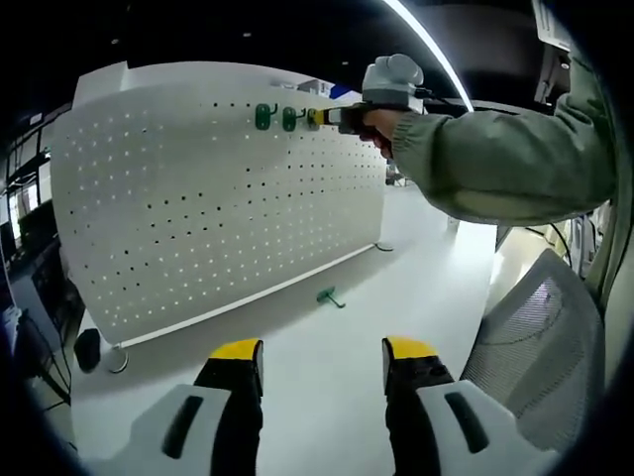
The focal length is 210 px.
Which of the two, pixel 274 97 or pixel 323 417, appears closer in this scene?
pixel 323 417

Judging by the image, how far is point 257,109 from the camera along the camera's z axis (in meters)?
0.26

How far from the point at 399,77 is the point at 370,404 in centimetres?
38.4

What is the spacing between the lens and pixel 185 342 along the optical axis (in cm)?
25.1

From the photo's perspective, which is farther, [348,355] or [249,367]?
[348,355]

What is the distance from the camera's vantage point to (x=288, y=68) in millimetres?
2437

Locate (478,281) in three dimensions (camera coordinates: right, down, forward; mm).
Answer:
(396, 96, 409)

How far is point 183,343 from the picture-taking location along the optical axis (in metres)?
0.25

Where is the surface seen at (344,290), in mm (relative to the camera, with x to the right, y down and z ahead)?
(46, 94, 406)

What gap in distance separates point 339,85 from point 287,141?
4.09 meters

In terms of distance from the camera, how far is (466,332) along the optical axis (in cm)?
27.1

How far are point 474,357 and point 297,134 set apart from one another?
0.47 meters

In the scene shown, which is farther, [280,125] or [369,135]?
[280,125]

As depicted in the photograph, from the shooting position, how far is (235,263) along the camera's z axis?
325mm

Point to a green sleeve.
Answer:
(495,149)

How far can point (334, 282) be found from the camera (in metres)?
0.43

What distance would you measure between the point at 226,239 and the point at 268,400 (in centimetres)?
23.7

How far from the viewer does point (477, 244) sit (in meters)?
0.63
